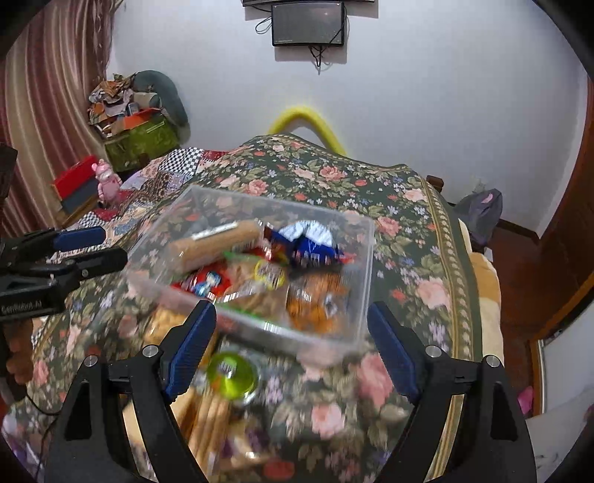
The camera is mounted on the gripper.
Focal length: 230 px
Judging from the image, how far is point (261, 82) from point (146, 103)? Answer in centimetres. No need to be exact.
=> 85cm.
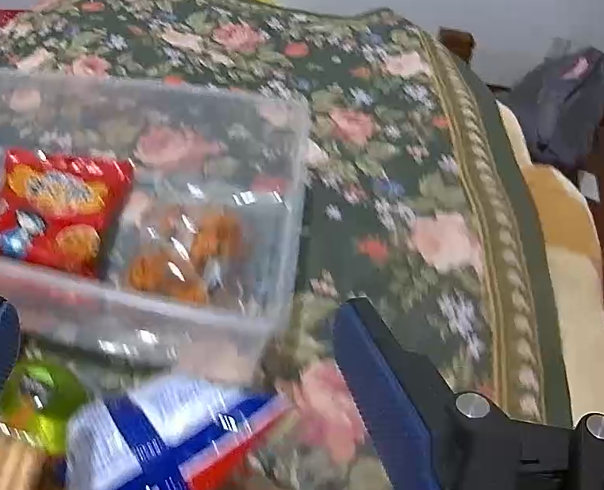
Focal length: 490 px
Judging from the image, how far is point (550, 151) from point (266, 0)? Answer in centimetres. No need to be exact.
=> 96cm.
